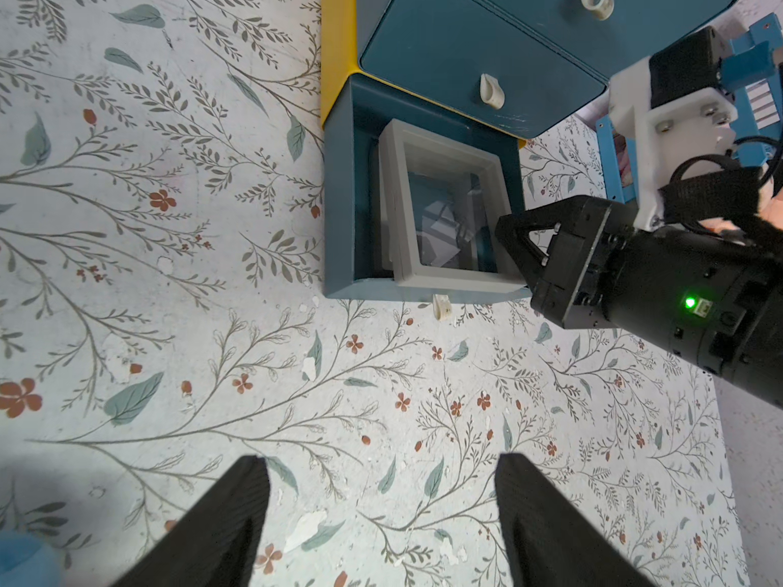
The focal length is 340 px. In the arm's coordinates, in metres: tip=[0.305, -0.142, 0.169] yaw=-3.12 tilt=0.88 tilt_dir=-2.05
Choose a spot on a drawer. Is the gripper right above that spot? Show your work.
Drawer: at (439, 40)
Spot straight below the gripper: (270, 418)
Error right in the image ≈ 0.060 m
Error up in the image ≈ 0.217 m
Image right, in the arm's axes = (cos(yaw), sin(yaw)) = (cos(-3.12), sin(-3.12)) = (-1.000, -0.022)
Image up, in the arm's axes = (-sin(yaw), cos(yaw)) = (0.022, -1.000)
Move = error right × image right + error up × image up = 0.060 × (-1.000, -0.022) + 0.217 × (0.022, -1.000) = (-0.055, -0.218) m
Goal = tip + move = (0.305, -0.142) + (-0.055, -0.218) = (0.250, -0.360) m
Distance to move = √((-0.055)² + (-0.218)²) = 0.225 m
Lined up (within 0.02 m)? 0.225 ≥ 0.02, so no
